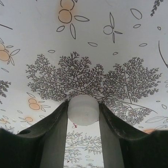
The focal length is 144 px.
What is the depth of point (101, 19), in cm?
9.9
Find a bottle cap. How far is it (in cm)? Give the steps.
Location: (83, 111)
Opposite edges: (82, 125), (84, 94)
Apparent size = √((84 − 82)² + (125 − 94)²) = 31 px
Actual size ≈ 3.1 cm
Depth = focal length × actual size ÷ apparent size = 144 × 3.1 ÷ 31 = 14.4 cm
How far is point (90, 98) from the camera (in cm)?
14.0
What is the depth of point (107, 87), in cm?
13.5
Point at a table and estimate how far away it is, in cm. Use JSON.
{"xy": [132, 44], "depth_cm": 10.9}
